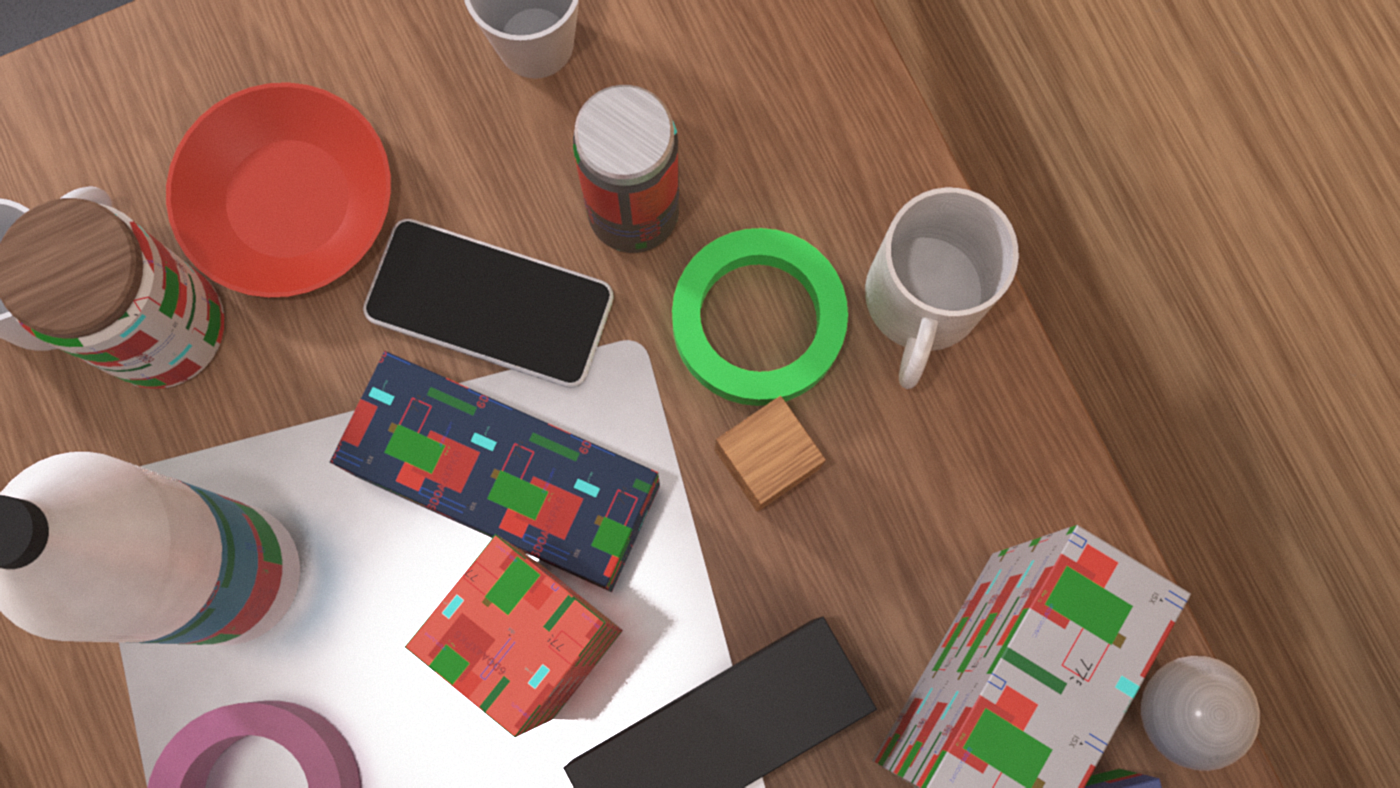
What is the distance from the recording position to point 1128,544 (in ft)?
2.995

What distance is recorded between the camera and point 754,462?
0.872m

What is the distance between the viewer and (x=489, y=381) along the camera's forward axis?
0.927 m

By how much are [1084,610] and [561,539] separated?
299mm

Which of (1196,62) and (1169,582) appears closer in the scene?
(1169,582)

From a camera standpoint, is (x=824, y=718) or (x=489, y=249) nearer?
(x=824, y=718)

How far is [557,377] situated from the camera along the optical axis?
0.919 meters

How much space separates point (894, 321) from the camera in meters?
0.897

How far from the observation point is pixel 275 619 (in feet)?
2.911

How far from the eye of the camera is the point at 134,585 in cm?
66.1

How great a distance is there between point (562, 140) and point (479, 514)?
26.7 cm

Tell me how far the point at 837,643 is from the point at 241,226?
46.6 centimetres

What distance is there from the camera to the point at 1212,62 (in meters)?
0.754

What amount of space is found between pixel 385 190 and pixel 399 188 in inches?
1.05

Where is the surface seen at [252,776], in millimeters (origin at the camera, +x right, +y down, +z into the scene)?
(-273, 233, 881)

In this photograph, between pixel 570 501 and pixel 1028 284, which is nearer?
pixel 570 501

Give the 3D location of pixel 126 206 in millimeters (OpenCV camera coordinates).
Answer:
(-375, -123, 946)
